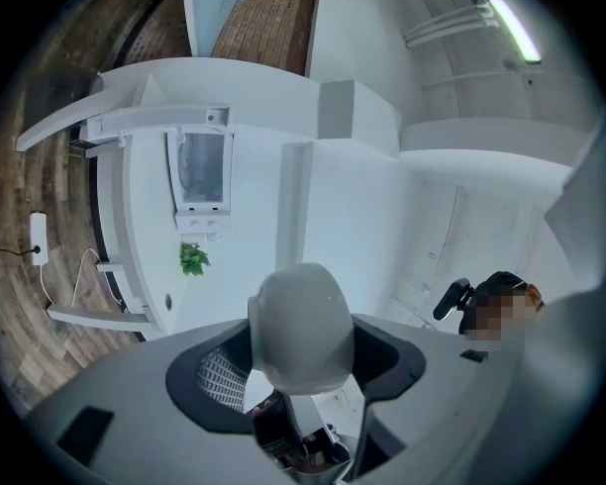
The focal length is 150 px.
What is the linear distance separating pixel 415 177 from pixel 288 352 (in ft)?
6.436

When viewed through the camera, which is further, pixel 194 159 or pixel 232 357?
pixel 194 159

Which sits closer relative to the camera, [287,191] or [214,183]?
[214,183]

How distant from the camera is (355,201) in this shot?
1079 millimetres

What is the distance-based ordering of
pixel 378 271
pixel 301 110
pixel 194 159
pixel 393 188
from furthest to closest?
pixel 378 271
pixel 393 188
pixel 301 110
pixel 194 159

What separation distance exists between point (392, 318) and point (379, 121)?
242.1 cm

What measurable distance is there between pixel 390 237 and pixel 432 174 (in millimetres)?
817

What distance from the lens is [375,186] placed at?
1.124m

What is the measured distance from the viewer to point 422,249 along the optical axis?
1574 millimetres

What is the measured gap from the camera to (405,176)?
1269mm

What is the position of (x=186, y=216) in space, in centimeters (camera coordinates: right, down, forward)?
(-48.3, -10.8, 52.2)

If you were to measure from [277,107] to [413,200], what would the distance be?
5.406ft

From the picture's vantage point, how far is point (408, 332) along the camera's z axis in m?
0.063

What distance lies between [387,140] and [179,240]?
137.3cm

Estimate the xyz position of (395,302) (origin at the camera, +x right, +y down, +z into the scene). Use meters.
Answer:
(1.351, 0.879, 1.896)

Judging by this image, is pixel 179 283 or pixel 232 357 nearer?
pixel 232 357

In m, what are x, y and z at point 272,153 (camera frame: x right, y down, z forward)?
(-0.193, -0.568, 0.861)

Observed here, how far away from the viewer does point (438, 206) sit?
1365mm

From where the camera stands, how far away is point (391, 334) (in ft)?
0.215

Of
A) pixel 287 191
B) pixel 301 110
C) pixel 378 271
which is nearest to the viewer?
pixel 301 110

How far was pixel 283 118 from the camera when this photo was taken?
25.69 inches

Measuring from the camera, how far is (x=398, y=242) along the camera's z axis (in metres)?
1.548

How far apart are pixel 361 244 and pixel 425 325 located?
1499 mm
